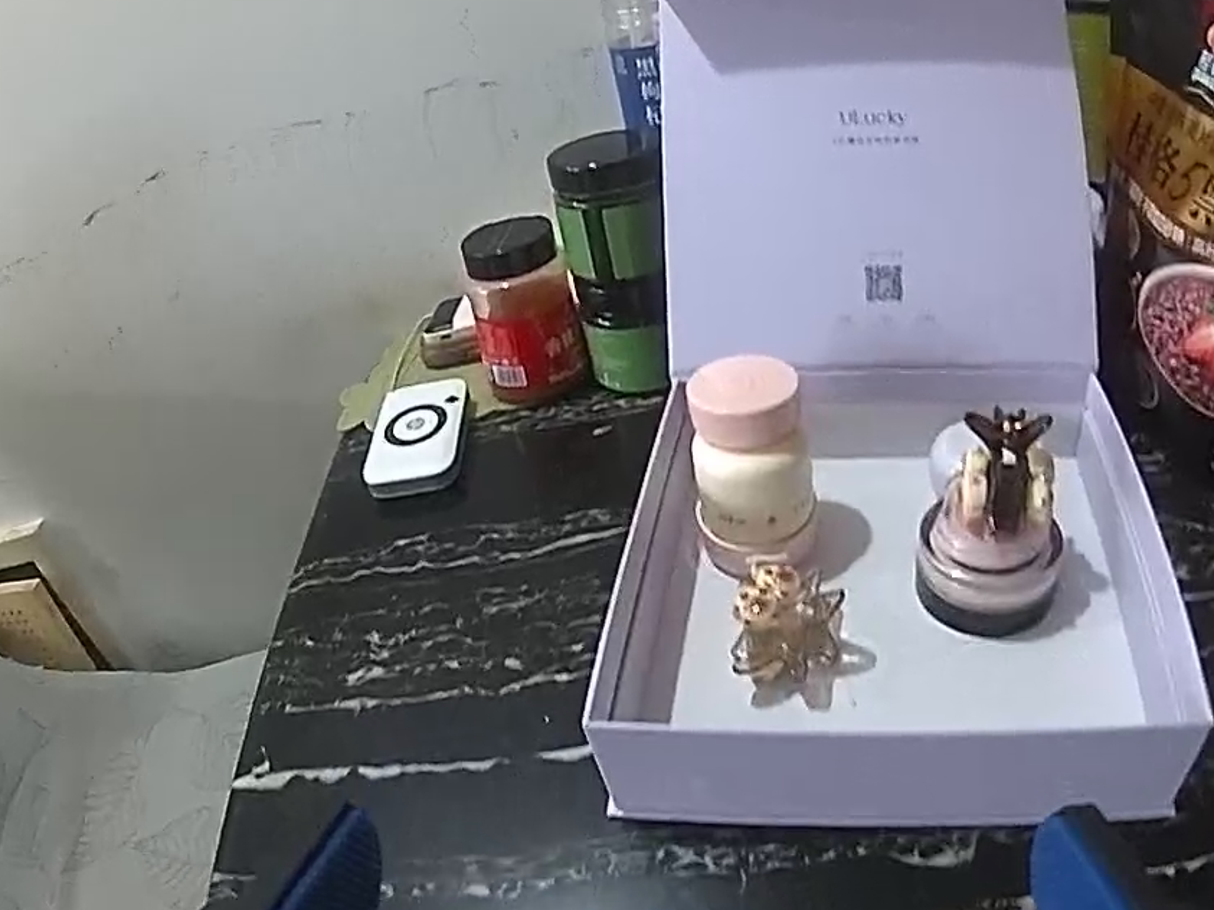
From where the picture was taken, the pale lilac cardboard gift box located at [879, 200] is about 0.422 m away.
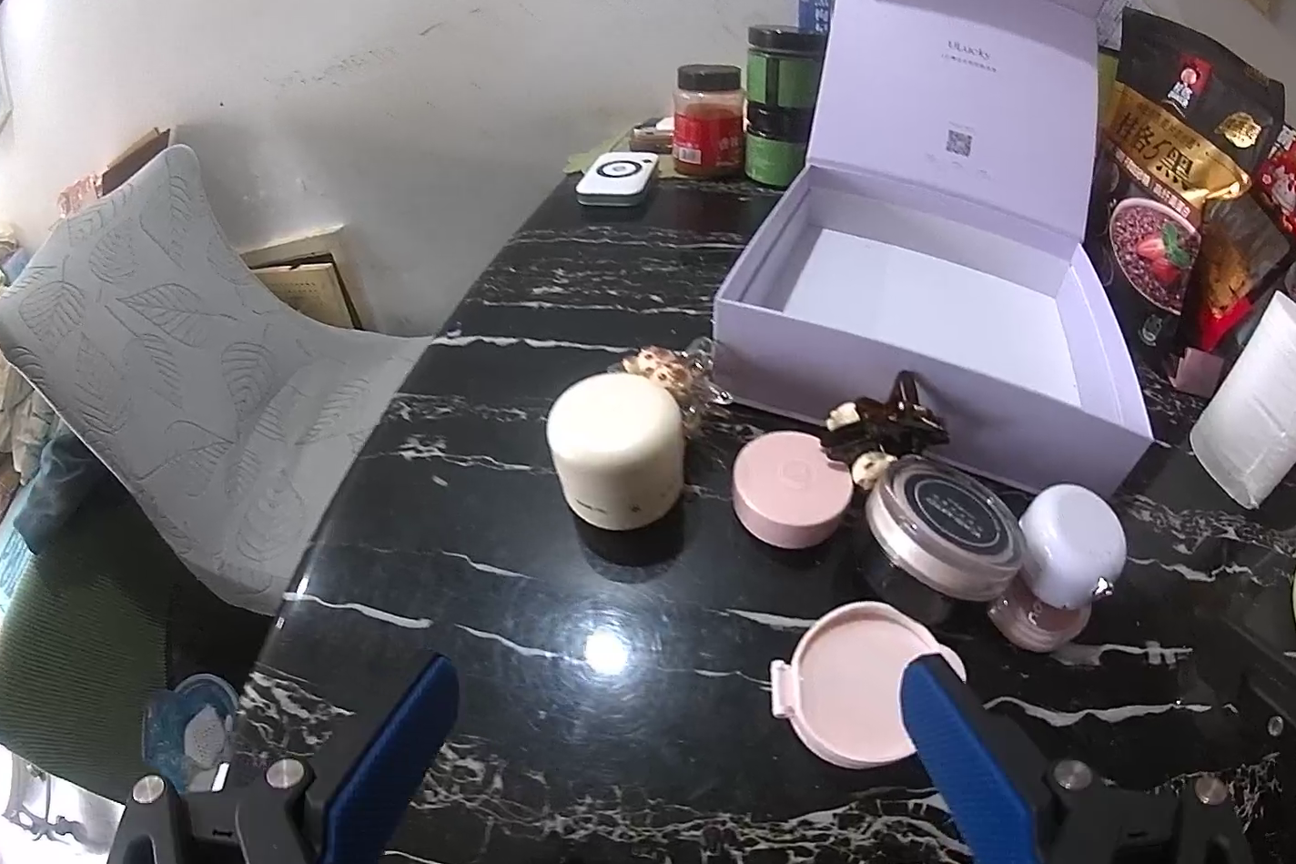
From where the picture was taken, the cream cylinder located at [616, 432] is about 0.210 m away.
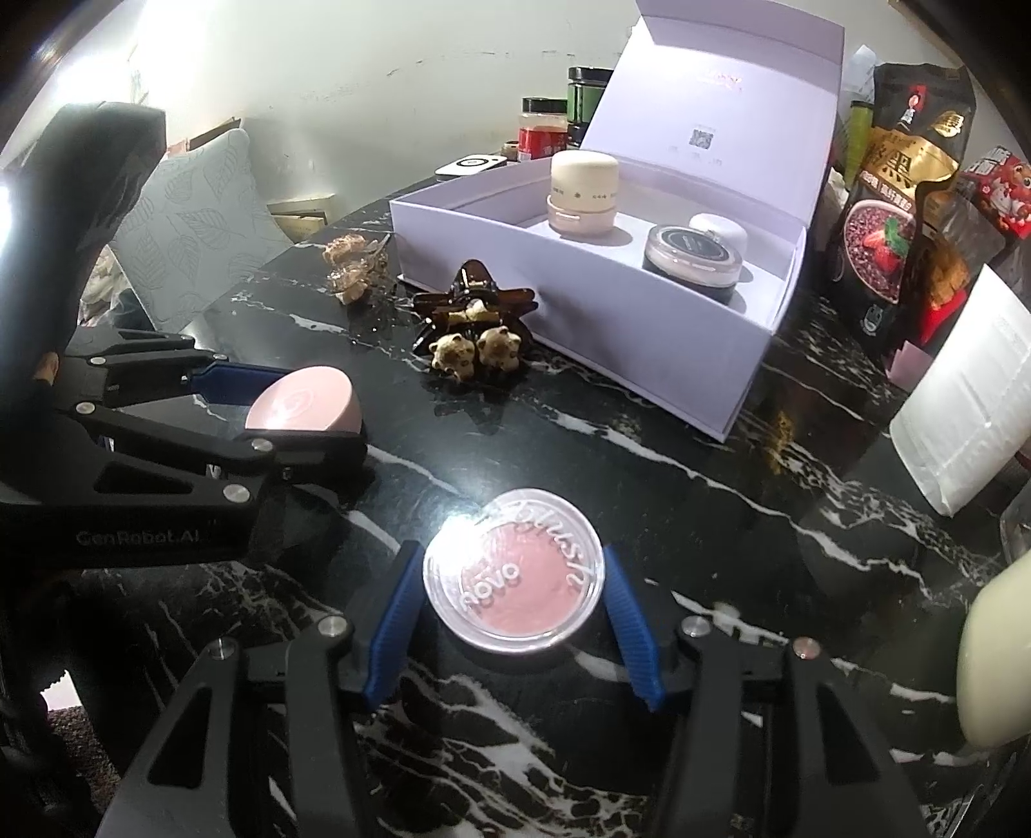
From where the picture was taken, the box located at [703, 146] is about 0.240 m away.
